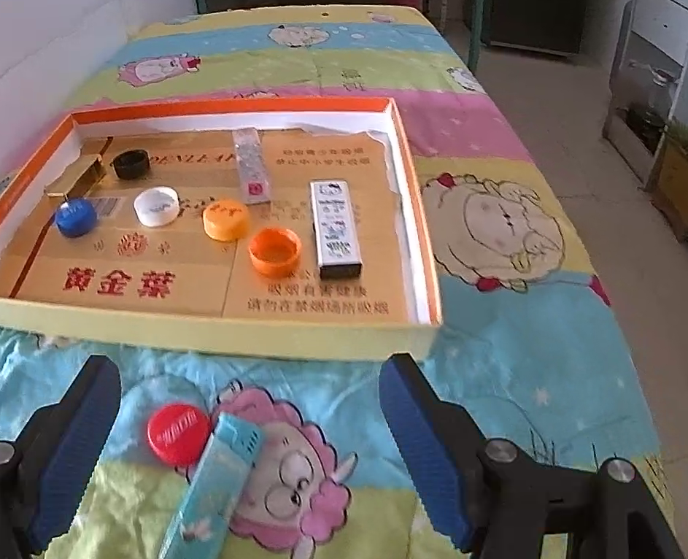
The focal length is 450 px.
Prompt: Looking at this photo, what's the depth of the surface at 46,17? Measure in millimetres. A rough figure will do.
Response: 389

Prompt: How far back from the lens is the surface at 284,138? Measure in millimetres. A rough figure will do.
Response: 364

Prompt: Tell me if the surface at 237,117 is beyond 200 millimetres from the camera. Yes or no?
Response: yes

Prompt: Depth reading at the surface at 494,455? Measure in millimetres. A rough figure will do.
Response: 79

Prompt: What's the camera's distance to the surface at 252,41? Measure in millimetres. A rough figure will do.
Response: 543

Prompt: What is the distance between the surface at 237,117 and the surface at 252,41, measured point to point? Measure in millimetres. A rough figure will do.
Response: 262

Prompt: What's the depth of the surface at 334,300 in this frame? Measure in millimetres. A rough figure will do.
Response: 254

Prompt: camera to the surface at 98,276 distance pls
Measure in millimetres. A rough figure will do.
Response: 253

